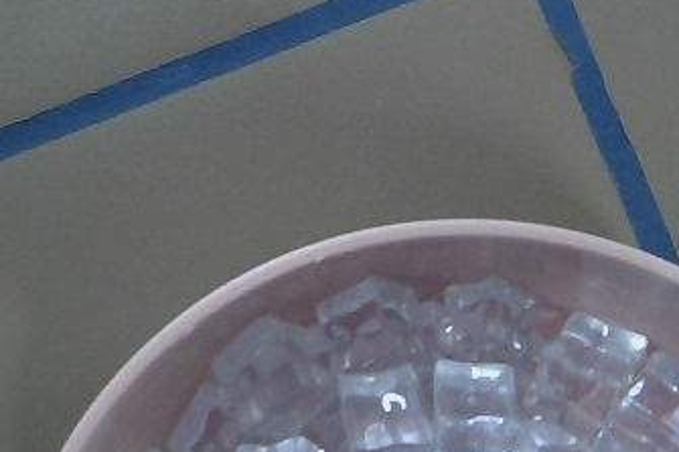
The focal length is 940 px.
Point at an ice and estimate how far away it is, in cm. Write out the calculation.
Location: (386, 422)
Endpoints: (348, 431), (424, 412)
Span in pixels = √((424 − 348)² + (431 − 412)²) = 78 px
Real span ≈ 2.0 cm
Distance from the camera = focal length × real span / span in pixels = 940 × 2.0 / 78 = 24.1 cm
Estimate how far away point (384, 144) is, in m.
0.298
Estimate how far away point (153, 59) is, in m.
0.302
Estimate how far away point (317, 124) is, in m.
0.299
